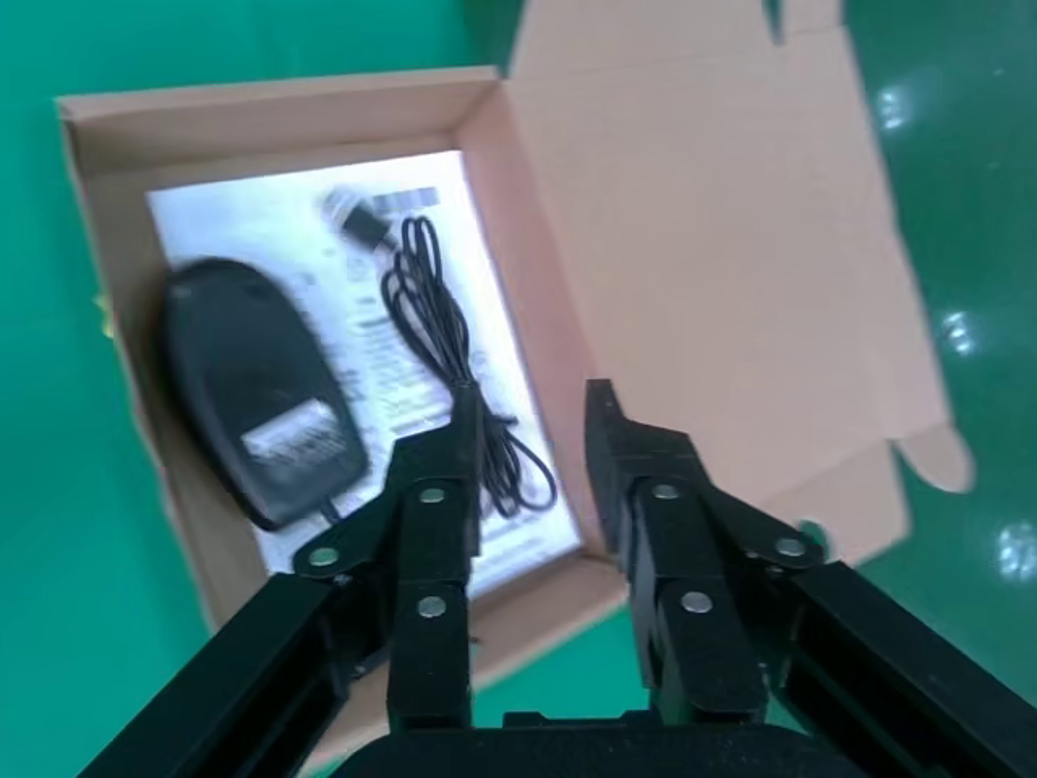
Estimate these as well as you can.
**From this photo, how wide is the mouse at (255, 391) in centimetres?**
5.9 cm

**From end to end, how long is the mouse at (255, 391) in centimetres?**
10.9 cm

